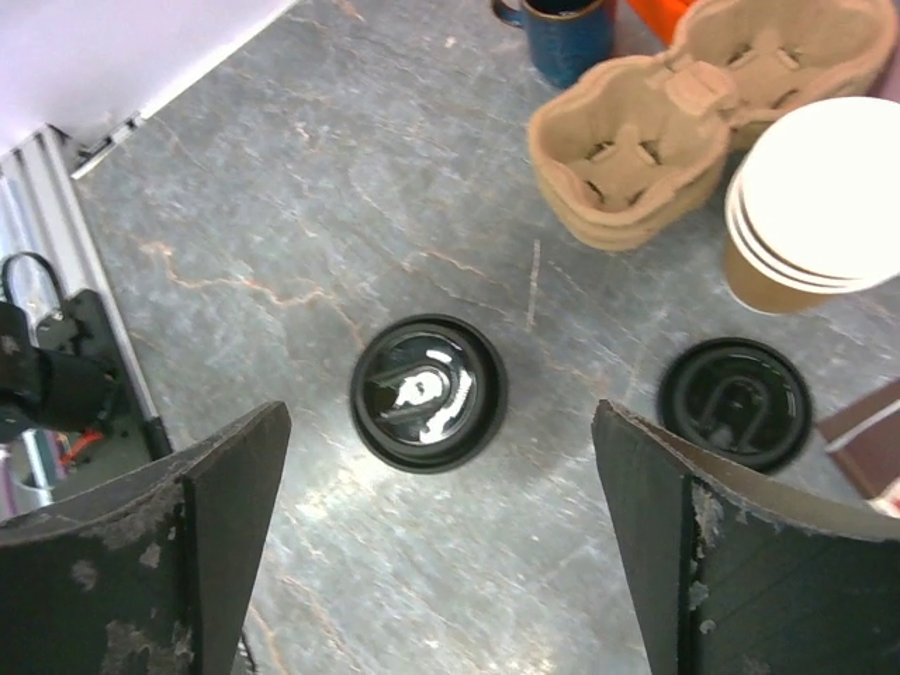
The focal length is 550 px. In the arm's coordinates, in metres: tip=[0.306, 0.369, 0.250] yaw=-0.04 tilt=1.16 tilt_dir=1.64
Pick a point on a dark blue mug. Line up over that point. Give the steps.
Dark blue mug: pixel (570, 28)
Spot straight below the gripper: (530, 462)
Offset right in the picture ≈ 0.048 m
Offset up in the picture ≈ 0.273 m
Picture right, in the arm's axes = (cos(yaw), sin(yaw)) = (cos(-0.04), sin(-0.04)) = (0.999, -0.040)
Picture up, in the arm's axes = (-sin(yaw), cos(yaw)) = (0.040, 0.999)
Move = offset right × picture right + offset up × picture up = 0.048 × (0.999, -0.040) + 0.273 × (0.040, 0.999) = (0.059, 0.271) m
Target = tip + move = (0.306, 0.369) + (0.059, 0.271) = (0.365, 0.640) m
Distance to move = √(0.059² + 0.271²) = 0.277 m
Lined up already (within 0.02 m)? 0.277 ≥ 0.02, so no
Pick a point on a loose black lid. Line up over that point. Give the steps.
Loose black lid: pixel (734, 401)
Spot straight below the gripper: (530, 462)
Offset right in the picture ≈ 0.126 m
Offset up in the picture ≈ 0.032 m
Picture right, in the arm's axes = (cos(yaw), sin(yaw)) = (cos(-0.04), sin(-0.04)) = (0.999, -0.040)
Picture up, in the arm's axes = (-sin(yaw), cos(yaw)) = (0.040, 0.999)
Move = offset right × picture right + offset up × picture up = 0.126 × (0.999, -0.040) + 0.032 × (0.040, 0.999) = (0.127, 0.027) m
Target = tip + move = (0.306, 0.369) + (0.127, 0.027) = (0.433, 0.396) m
Distance to move = √(0.127² + 0.027²) = 0.130 m
Lined up already (within 0.02 m)? 0.130 ≥ 0.02, so no
